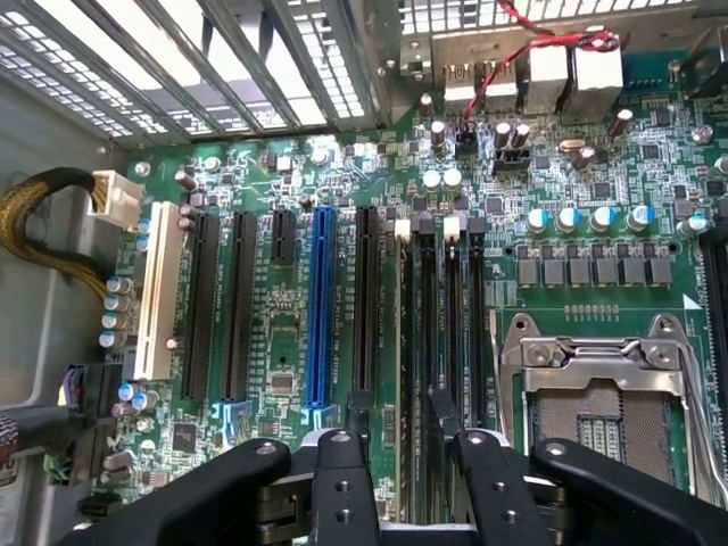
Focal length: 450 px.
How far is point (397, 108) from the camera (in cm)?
21.7
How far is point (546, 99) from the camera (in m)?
0.194
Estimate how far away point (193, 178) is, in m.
0.235
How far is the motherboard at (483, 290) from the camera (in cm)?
20.4
